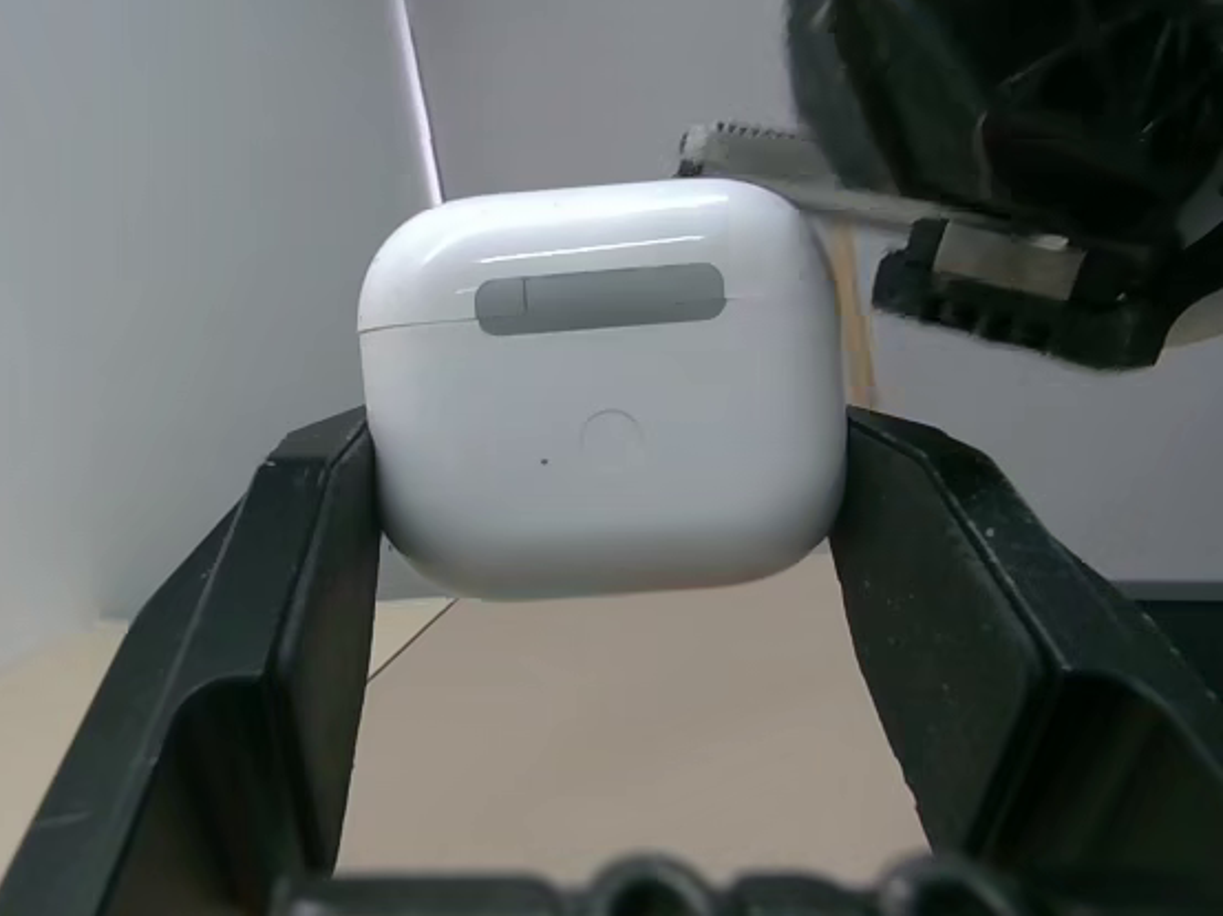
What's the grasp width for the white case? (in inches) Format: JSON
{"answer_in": 1.9}
